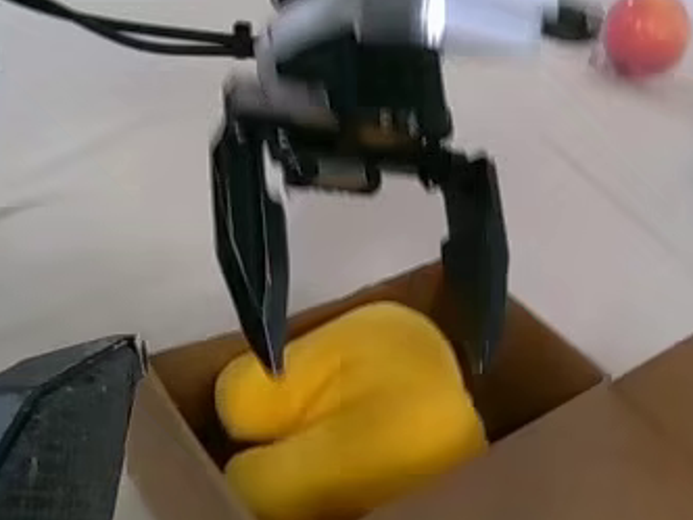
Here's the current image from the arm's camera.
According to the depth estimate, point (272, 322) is 255 millimeters from the camera.
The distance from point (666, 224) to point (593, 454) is 307 millimeters.
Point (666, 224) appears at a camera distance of 516 millimeters.
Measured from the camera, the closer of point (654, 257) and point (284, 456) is point (284, 456).
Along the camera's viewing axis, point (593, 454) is 250 millimeters out.
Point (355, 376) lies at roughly 264 millimeters from the camera.
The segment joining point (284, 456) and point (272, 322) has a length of 42 millimeters.
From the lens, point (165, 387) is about 273 millimeters away.
